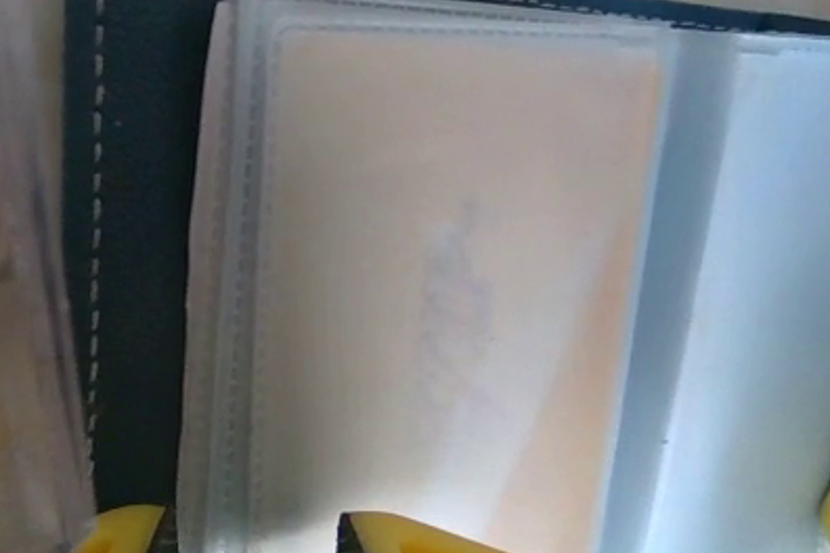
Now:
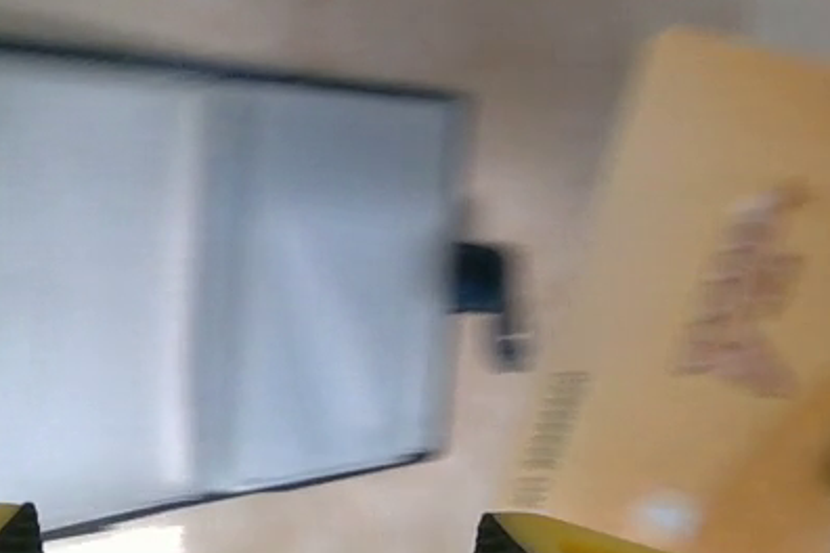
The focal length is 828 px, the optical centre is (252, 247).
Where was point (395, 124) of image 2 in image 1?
out of view
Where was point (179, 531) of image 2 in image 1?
out of view
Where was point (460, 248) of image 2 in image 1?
out of view
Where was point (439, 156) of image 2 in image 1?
out of view
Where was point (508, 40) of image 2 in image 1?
out of view
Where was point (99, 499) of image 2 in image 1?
out of view
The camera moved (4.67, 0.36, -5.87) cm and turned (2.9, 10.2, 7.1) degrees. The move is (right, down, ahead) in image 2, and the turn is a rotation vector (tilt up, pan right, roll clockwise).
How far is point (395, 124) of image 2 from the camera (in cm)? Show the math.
In image 1: out of view, so can't triangulate
Depth by eye ≈ 21.2 cm
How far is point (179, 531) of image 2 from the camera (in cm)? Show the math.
In image 1: out of view, so can't triangulate
Depth by eye ≈ 19.8 cm
